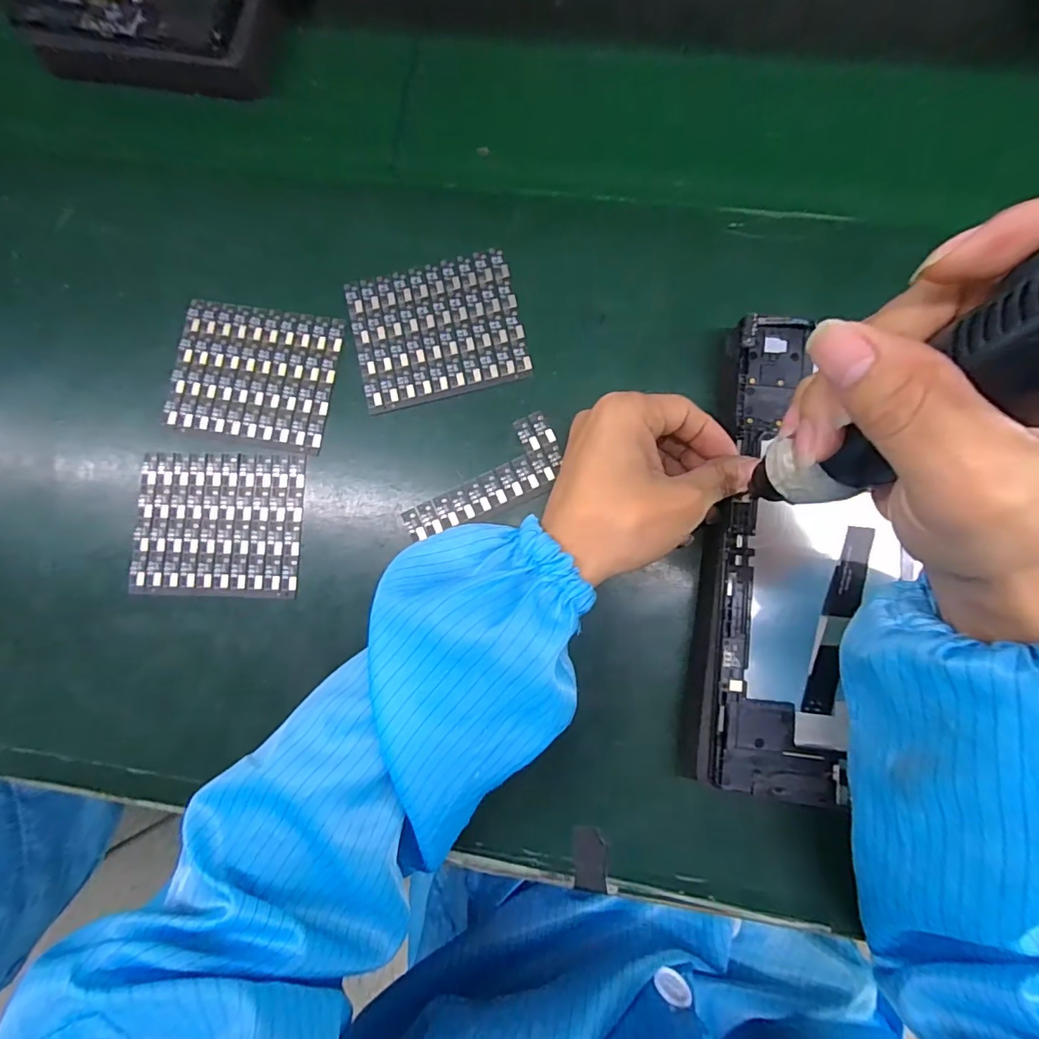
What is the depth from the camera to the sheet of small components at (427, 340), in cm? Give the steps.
Edges: (354, 346), (518, 306)
Actual size parallel to the image plane ≈ 10.1 cm
Size in the image = √((518 − 354)² + (346 − 306)²) = 169 px
Focal length ≈ 510 px
Distance from the camera = focal length × actual size / size in the image = 510 × 10.1 / 169 = 30.5 cm
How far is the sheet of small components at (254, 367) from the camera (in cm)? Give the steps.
Edges: (175, 359), (333, 386)
Actual size parallel to the image plane ≈ 9.7 cm
Size in the image = √((333 − 175)² + (386 − 359)²) = 160 px
Distance from the camera = focal length × actual size / size in the image = 510 × 9.7 / 160 = 30.9 cm
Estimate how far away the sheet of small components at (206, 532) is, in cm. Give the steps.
Edges: (134, 529), (302, 528)
Actual size parallel to the image plane ≈ 9.9 cm
Size in the image = √((302 − 134)² + (529 − 528)²) = 168 px
Distance from the camera = focal length × actual size / size in the image = 510 × 9.9 / 168 = 30.1 cm
